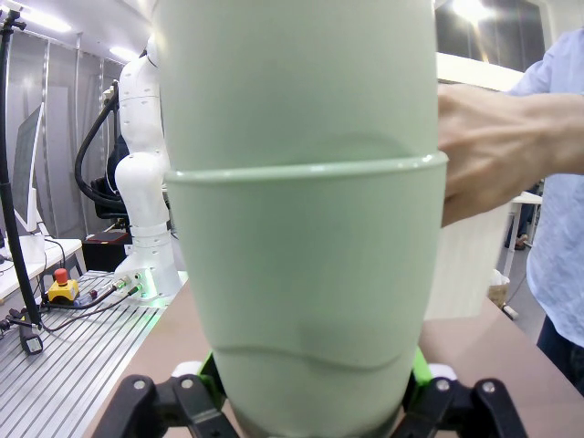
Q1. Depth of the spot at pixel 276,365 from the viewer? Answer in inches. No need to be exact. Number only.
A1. 3

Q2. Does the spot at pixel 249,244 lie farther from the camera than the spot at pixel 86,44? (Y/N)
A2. N.

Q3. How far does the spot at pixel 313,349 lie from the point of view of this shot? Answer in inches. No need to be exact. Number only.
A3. 3

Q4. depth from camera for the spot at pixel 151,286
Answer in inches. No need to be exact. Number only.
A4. 32

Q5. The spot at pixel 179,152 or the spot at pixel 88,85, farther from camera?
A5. spot at pixel 88,85

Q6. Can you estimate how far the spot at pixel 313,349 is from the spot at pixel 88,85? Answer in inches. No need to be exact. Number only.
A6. 182

